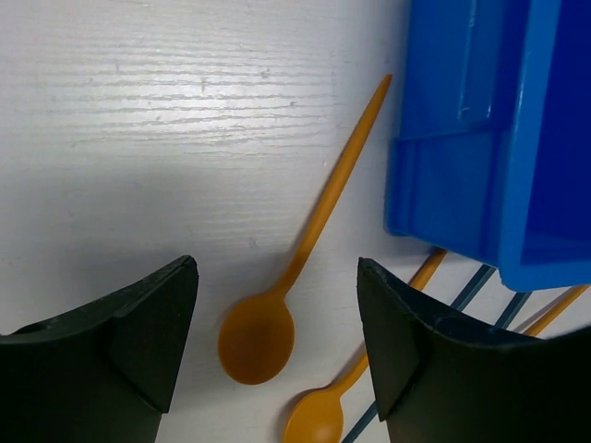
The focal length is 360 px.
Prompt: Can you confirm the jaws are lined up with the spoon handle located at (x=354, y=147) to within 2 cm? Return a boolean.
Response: False

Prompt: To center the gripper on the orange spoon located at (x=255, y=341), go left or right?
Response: left

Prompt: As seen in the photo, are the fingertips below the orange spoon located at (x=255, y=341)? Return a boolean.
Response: False

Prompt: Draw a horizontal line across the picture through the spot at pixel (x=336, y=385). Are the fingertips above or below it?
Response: Above

